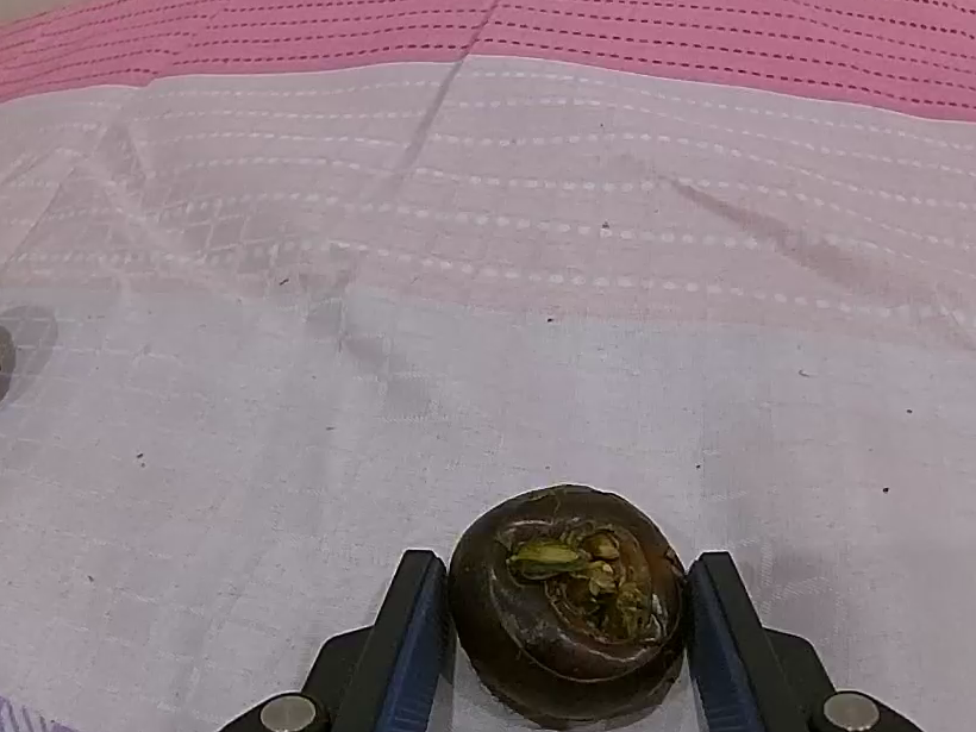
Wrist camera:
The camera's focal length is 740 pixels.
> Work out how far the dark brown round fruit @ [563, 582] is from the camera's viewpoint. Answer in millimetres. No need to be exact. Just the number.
107
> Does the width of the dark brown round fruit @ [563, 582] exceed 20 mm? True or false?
True
